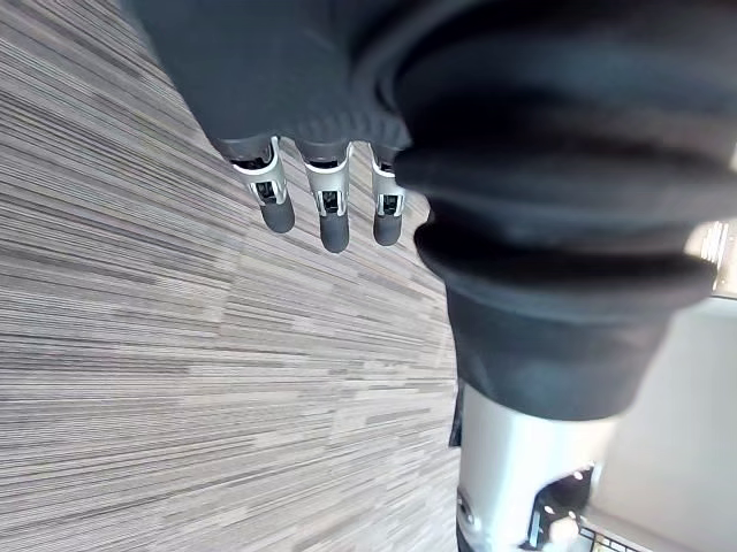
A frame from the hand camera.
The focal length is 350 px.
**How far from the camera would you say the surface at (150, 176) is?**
528 mm

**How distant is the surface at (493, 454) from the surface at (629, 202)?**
59 mm

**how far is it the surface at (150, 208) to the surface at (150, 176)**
48 mm

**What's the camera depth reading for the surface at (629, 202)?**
45 mm

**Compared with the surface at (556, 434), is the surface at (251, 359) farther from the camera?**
Yes

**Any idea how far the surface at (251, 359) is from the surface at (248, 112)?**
722 mm

